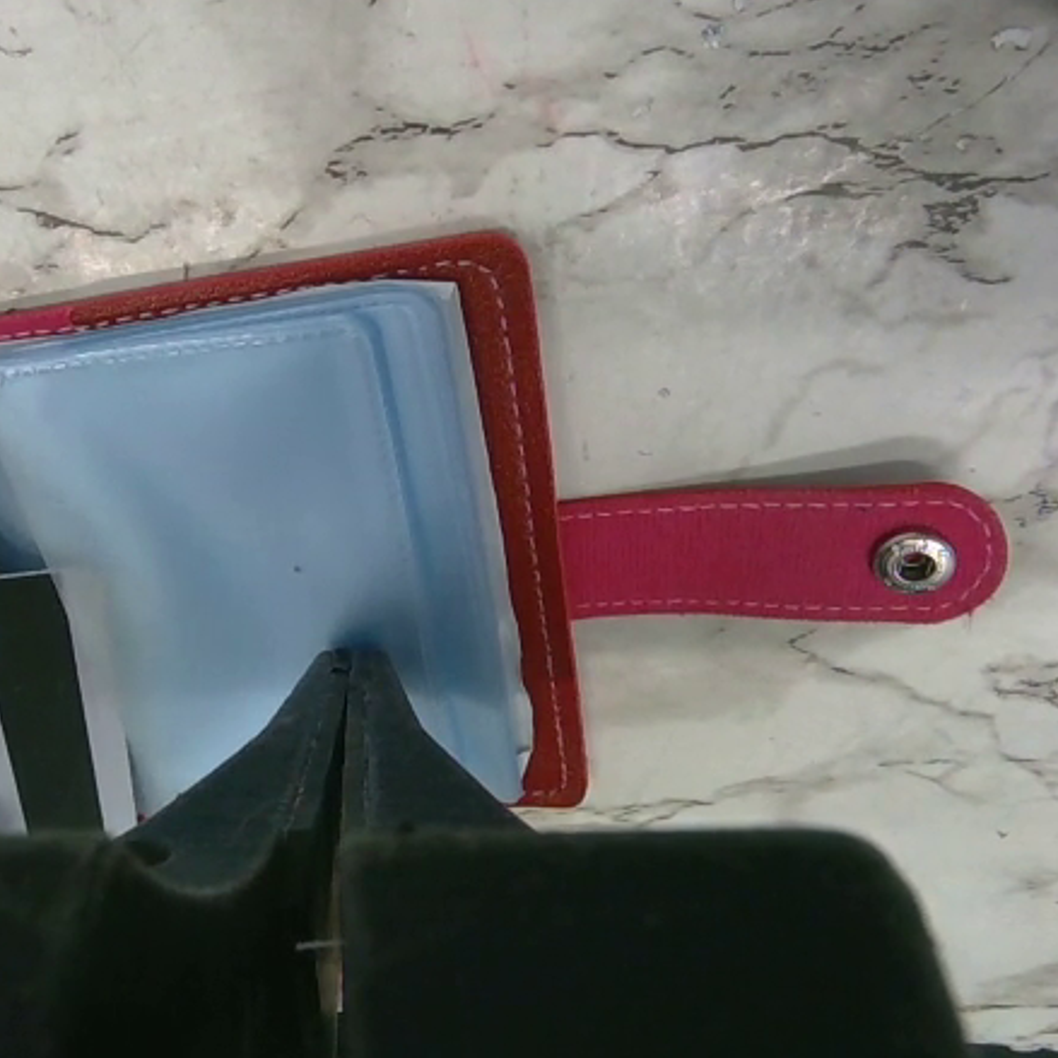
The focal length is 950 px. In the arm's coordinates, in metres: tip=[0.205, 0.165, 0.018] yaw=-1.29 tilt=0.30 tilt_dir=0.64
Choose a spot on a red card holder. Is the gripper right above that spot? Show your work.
Red card holder: at (745, 553)
Where the gripper would land: (360, 639)
Error right in the image: about 0.057 m
Error up in the image: about 0.023 m
Image right, in the arm's axes = (cos(yaw), sin(yaw)) = (cos(-1.29), sin(-1.29)) = (0.277, -0.961)
Image up, in the arm's axes = (-sin(yaw), cos(yaw)) = (0.961, 0.277)
Move = error right * image right + error up * image up = 0.057 * (0.277, -0.961) + 0.023 * (0.961, 0.277) = (0.038, -0.048) m
Target = tip + move = (0.205, 0.165) + (0.038, -0.048) = (0.243, 0.117) m
Length of the move = sqrt(0.038^2 + (-0.048)^2) = 0.061 m
Lined up (within 0.02 m)? 0.061 >= 0.02, so no
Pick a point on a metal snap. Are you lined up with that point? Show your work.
Metal snap: at (917, 565)
Where the gripper would land: (360, 639)
Error right in the image: about 0.077 m
Error up in the image: about 0.026 m
Image right, in the arm's axes = (cos(yaw), sin(yaw)) = (cos(-1.29), sin(-1.29)) = (0.277, -0.961)
Image up, in the arm's axes = (-sin(yaw), cos(yaw)) = (0.961, 0.277)
Move = error right * image right + error up * image up = 0.077 * (0.277, -0.961) + 0.026 * (0.961, 0.277) = (0.046, -0.067) m
Target = tip + move = (0.205, 0.165) + (0.046, -0.067) = (0.251, 0.098) m
Length of the move = sqrt(0.046^2 + (-0.067)^2) = 0.081 m
Lined up (within 0.02 m)? 0.081 >= 0.02, so no
